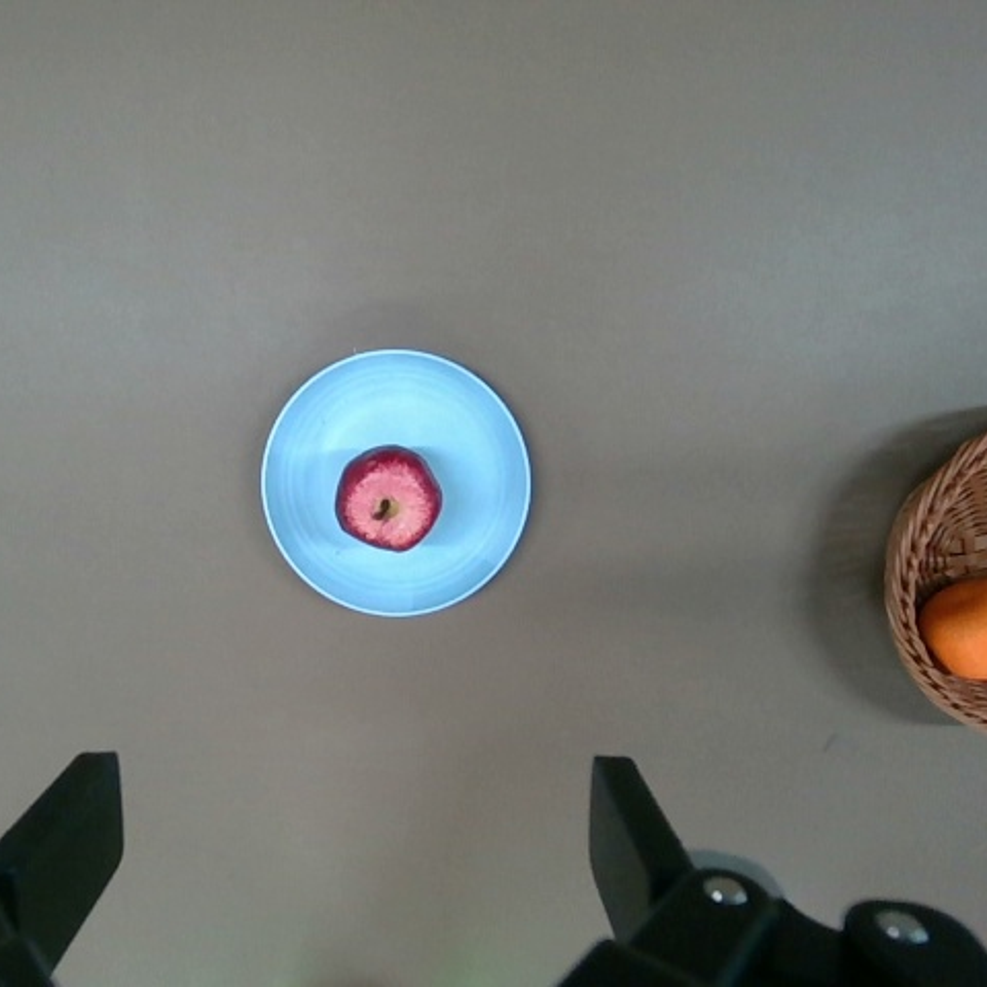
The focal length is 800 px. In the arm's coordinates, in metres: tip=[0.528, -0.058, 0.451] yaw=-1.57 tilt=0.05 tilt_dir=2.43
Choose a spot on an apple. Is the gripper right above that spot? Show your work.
Apple: at (389, 500)
Where the gripper would land: (407, 526)
Gap right in the picture: about -0.012 m
Gap up in the picture: about 0.018 m
Picture right, in the arm's axes = (cos(yaw), sin(yaw)) = (cos(-1.57), sin(-1.57)) = (0.001, -1.000)
Picture up, in the arm's axes = (-sin(yaw), cos(yaw)) = (1.000, 0.001)
Move = gap right * picture right + gap up * picture up = -0.012 * (0.001, -1.000) + 0.018 * (1.000, 0.001) = (0.018, 0.012) m
New position = tip + move = (0.528, -0.058) + (0.018, 0.012) = (0.546, -0.046) m
Length of the move = sqrt(0.018^2 + 0.012^2) = 0.022 m
Lined up (within 0.02 m)? 0.022 >= 0.02, so no
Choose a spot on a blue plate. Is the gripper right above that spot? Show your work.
Blue plate: at (490, 443)
Where the gripper would land: (407, 526)
Gap right in the picture: about 0.060 m
Gap up in the picture: about 0.052 m
Picture right, in the arm's axes = (cos(yaw), sin(yaw)) = (cos(-1.57), sin(-1.57)) = (0.001, -1.000)
Picture up, in the arm's axes = (-sin(yaw), cos(yaw)) = (1.000, 0.001)
Move = gap right * picture right + gap up * picture up = 0.060 * (0.001, -1.000) + 0.052 * (1.000, 0.001) = (0.052, -0.060) m
New position = tip + move = (0.528, -0.058) + (0.052, -0.060) = (0.580, -0.118) m
Length of the move = sqrt(0.052^2 + (-0.060)^2) = 0.079 m
Lined up (within 0.02 m)? 0.079 >= 0.02, so no
